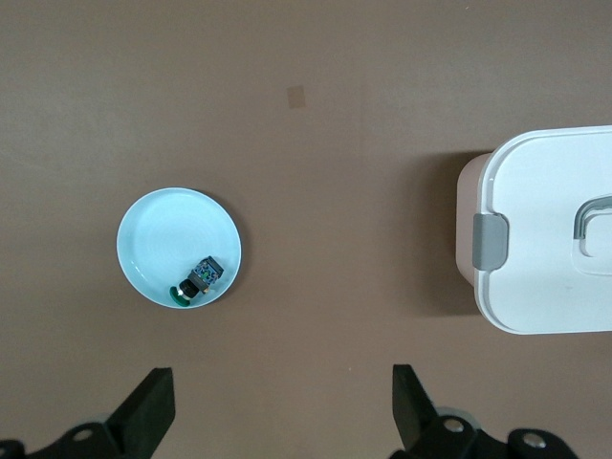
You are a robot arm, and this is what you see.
- Operator check: the light blue plate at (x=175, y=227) left or right of TCP?
- Left
- 21 cm forward along the gripper axis — would that still leave it short of the light blue plate?
- Yep
